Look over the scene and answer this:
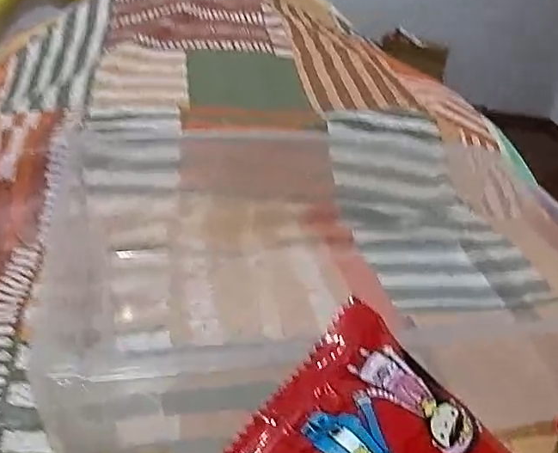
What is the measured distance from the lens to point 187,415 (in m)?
0.153

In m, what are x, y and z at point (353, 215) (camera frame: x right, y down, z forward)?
(0.053, -0.009, 0.372)

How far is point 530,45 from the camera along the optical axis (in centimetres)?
195.5

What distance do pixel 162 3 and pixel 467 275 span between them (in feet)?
1.492

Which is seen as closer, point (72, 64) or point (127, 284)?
point (127, 284)

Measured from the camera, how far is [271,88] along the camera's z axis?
0.489 metres

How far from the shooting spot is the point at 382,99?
514 mm

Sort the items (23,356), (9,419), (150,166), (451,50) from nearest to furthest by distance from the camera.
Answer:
(9,419)
(23,356)
(150,166)
(451,50)

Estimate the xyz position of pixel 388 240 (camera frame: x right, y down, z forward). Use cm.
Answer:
(7.2, 0.8, 34.7)

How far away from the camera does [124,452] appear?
0.156m

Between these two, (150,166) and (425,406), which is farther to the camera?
(150,166)

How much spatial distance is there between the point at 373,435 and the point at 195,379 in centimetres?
5.3

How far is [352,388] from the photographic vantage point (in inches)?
5.07

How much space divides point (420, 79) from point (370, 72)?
3.09 inches

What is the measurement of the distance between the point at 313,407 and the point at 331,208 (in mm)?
253

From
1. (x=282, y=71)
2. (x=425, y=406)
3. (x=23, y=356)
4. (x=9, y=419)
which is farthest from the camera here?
(x=282, y=71)

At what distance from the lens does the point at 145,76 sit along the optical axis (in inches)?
18.33

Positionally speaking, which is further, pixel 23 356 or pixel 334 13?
pixel 334 13

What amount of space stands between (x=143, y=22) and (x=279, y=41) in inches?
5.77

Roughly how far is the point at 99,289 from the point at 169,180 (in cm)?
9.2

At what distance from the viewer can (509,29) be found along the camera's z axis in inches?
73.99

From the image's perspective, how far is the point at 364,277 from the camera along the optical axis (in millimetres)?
303

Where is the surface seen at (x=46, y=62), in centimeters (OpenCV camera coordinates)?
(-23.3, -17.8, 49.1)
